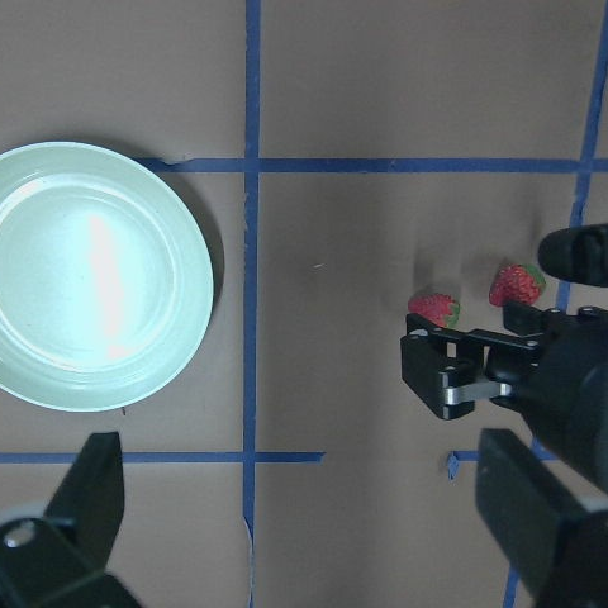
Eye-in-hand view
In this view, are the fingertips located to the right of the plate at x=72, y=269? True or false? true
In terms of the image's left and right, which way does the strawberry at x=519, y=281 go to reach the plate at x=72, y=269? left
